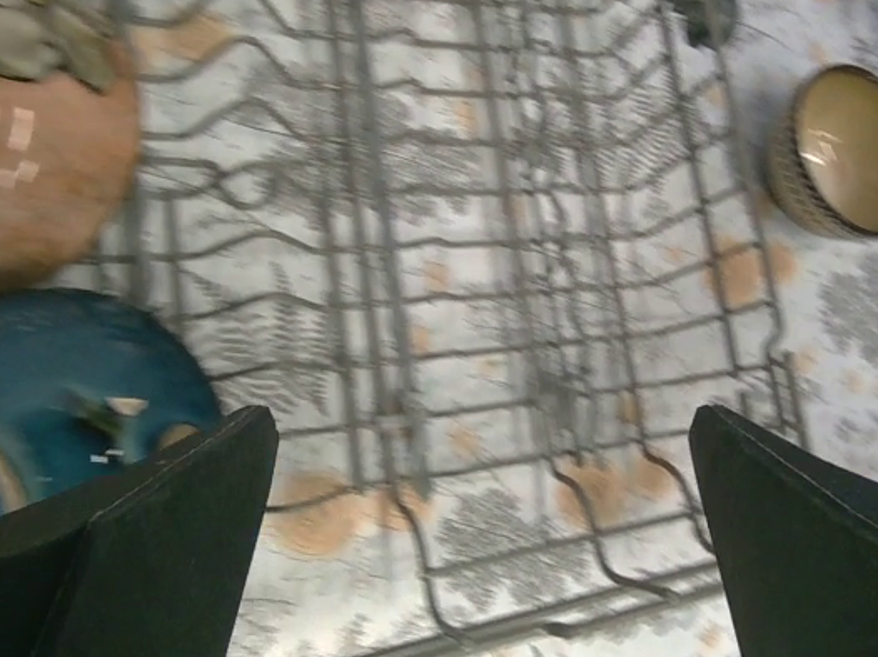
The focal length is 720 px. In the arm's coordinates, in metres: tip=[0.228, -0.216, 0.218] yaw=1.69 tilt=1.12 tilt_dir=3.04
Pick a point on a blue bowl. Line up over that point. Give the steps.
Blue bowl: at (44, 389)
Going straight down, the gripper lands at: (309, 445)
Gap right in the image ≈ -0.095 m
Gap up in the image ≈ 0.011 m
Image right, in the arm's axes = (cos(yaw), sin(yaw)) = (cos(1.69), sin(1.69)) = (-0.119, 0.993)
Image up, in the arm's axes = (-sin(yaw), cos(yaw)) = (-0.993, -0.119)
Move = gap right × image right + gap up × image up = -0.095 × (-0.119, 0.993) + 0.011 × (-0.993, -0.119) = (0.000, -0.096) m
New position = tip + move = (0.228, -0.216) + (0.000, -0.096) = (0.228, -0.312) m
Distance to move = √(0.000² + (-0.096)²) = 0.096 m
Already lined up (within 0.02 m)? 0.096 ≥ 0.02, so no
